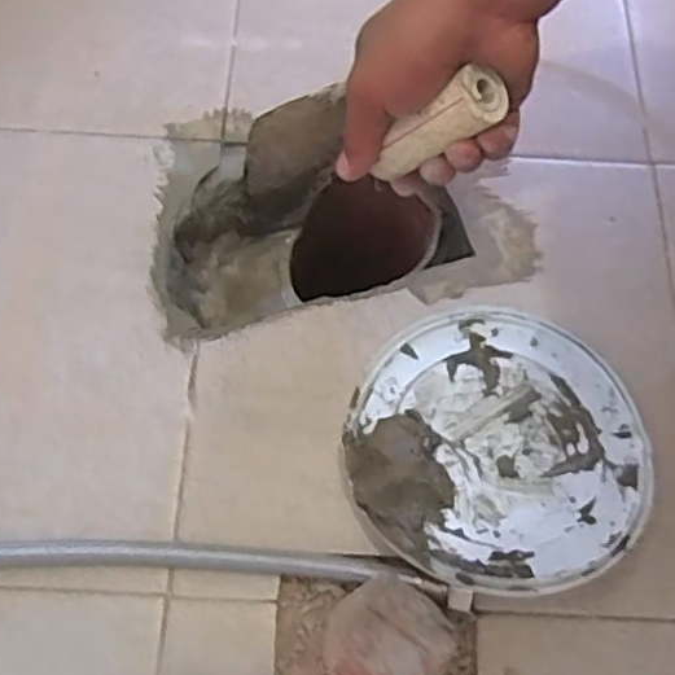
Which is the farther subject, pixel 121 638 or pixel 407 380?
pixel 407 380

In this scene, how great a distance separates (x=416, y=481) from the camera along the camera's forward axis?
0.430 m

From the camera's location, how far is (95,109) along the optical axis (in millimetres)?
540

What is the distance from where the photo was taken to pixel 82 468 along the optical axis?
442mm

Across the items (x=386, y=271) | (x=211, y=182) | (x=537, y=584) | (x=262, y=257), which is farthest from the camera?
(x=386, y=271)

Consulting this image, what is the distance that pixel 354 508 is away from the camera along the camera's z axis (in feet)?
1.401

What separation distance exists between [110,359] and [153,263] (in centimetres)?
6.8

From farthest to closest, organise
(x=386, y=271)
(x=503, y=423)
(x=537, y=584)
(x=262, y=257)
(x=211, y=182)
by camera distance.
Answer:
(x=386, y=271) > (x=262, y=257) > (x=211, y=182) > (x=503, y=423) > (x=537, y=584)

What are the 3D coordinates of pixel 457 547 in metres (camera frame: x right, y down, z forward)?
(0.064, 0.111, 0.415)

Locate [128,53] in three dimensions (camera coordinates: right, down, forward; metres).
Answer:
(-0.154, -0.209, 0.563)

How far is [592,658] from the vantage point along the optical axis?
417 mm

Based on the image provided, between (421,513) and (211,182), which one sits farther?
(211,182)

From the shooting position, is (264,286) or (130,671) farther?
(264,286)

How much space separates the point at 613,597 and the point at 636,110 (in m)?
0.343

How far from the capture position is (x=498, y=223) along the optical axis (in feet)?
1.711

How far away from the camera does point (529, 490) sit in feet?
1.441

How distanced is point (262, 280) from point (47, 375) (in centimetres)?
17.1

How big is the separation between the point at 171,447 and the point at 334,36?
1.041 ft

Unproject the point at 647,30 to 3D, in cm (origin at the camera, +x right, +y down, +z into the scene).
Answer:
(24.3, -24.1, 60.3)

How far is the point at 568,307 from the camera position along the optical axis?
0.493 meters

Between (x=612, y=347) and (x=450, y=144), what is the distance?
0.588ft

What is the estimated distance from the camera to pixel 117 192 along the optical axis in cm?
51.5

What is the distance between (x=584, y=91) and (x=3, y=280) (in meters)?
0.427
